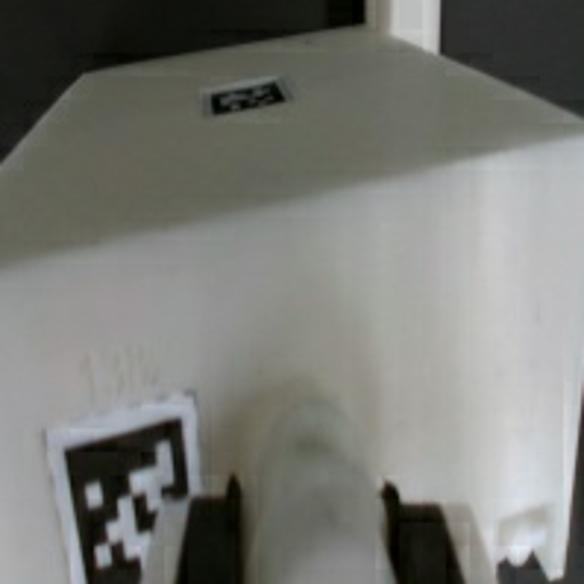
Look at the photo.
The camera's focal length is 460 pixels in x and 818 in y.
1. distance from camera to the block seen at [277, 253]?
7.9 cm.
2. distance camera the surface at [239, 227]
7.7 cm.
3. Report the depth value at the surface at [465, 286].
8.7 cm.
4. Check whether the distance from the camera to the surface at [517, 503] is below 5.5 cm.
No.
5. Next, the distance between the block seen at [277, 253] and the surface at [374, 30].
13.0 cm.
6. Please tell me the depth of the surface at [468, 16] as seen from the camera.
21.6 cm.
